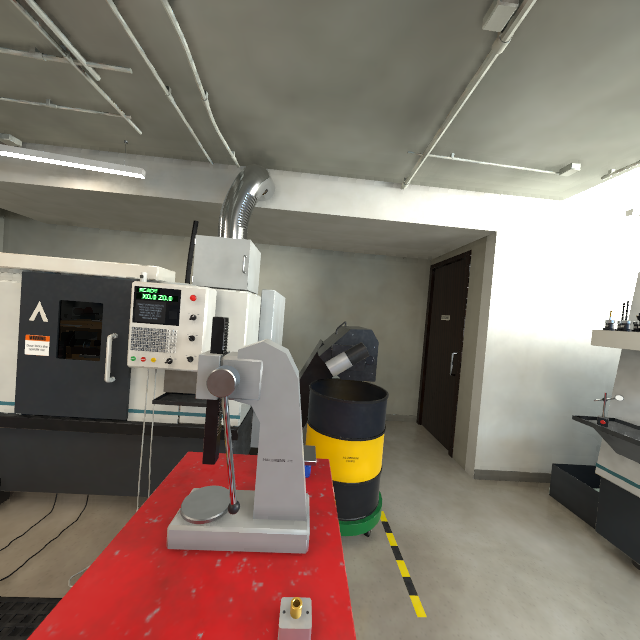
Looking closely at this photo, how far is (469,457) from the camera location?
2.670 meters

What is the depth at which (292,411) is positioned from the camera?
77.0 cm

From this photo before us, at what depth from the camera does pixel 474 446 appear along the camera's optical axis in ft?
8.558

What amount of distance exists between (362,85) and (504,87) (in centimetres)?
76.6

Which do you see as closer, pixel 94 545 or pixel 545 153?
pixel 94 545

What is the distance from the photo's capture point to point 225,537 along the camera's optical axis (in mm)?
729

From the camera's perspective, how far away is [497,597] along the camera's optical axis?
146.5cm

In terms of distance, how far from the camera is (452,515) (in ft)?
6.784

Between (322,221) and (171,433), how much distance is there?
2.240 metres

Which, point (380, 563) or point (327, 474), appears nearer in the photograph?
point (327, 474)

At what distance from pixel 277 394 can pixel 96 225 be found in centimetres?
423.2

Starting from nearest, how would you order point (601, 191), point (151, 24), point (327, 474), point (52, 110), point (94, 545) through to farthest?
point (327, 474) → point (151, 24) → point (94, 545) → point (52, 110) → point (601, 191)

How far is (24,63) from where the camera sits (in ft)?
4.921

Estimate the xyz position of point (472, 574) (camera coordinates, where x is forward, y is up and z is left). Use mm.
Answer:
(1589, -1559, -934)

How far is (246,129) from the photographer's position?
1.903 metres

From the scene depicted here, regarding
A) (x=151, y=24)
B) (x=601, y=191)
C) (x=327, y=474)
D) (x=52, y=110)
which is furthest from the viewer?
(x=601, y=191)

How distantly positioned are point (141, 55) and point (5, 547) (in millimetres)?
2856

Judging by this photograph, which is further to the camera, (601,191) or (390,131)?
(601,191)

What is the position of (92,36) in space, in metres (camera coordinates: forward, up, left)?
(1.312, 1.434, 1.151)

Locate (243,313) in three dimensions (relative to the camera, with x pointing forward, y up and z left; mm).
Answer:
(1791, 45, 528)

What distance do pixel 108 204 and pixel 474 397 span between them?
13.937 ft

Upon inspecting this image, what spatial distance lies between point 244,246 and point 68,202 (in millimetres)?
2271

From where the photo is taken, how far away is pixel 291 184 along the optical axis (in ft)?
7.953
